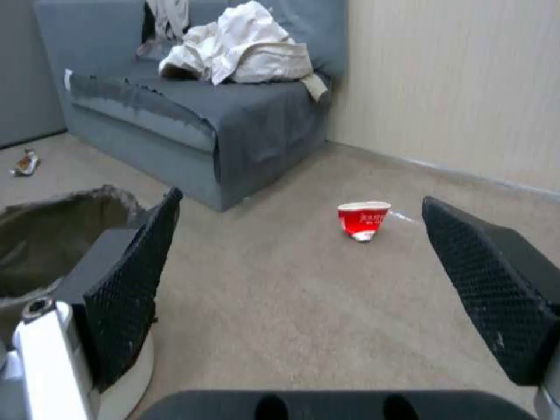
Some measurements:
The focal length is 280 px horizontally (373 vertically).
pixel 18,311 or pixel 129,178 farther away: Pixel 129,178.
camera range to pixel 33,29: 5 ft.
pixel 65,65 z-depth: 5 ft.
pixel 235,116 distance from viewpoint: 3 ft.
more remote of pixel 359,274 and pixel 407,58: Pixel 407,58.
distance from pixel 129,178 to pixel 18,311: 3 ft.
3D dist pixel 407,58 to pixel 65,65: 6 ft.
